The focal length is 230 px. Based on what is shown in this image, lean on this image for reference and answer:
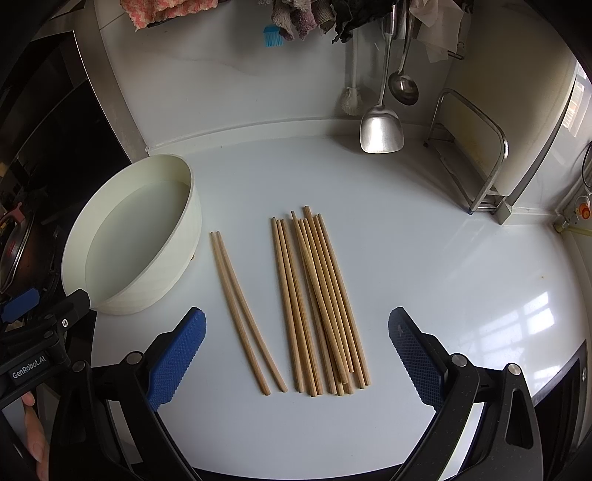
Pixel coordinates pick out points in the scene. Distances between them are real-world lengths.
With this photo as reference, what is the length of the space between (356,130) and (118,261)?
525 millimetres

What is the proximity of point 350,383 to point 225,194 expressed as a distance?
0.340 meters

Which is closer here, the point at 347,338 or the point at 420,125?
the point at 347,338

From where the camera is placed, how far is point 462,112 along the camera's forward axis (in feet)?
0.948

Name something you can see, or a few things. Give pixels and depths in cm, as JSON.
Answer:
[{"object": "ladle", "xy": [403, 86], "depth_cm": 29.4}, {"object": "metal rack", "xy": [477, 147], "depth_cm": 28.7}, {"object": "metal spatula", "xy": [381, 125], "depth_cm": 35.3}]

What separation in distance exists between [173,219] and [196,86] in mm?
277

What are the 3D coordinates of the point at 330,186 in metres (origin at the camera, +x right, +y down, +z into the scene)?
(0.056, -0.109, 0.365)

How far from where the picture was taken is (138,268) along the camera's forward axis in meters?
0.274

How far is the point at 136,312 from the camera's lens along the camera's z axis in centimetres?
25.8

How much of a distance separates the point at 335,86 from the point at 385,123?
0.126 m

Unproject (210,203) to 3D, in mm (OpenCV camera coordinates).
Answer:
(-146, -83, 362)

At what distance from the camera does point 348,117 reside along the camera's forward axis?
0.418 m

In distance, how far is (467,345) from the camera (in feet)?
0.720

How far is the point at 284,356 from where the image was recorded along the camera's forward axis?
237 millimetres

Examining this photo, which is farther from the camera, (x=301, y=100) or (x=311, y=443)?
(x=301, y=100)

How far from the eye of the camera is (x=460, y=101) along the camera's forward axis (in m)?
0.259

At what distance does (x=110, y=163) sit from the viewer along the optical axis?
1.159ft
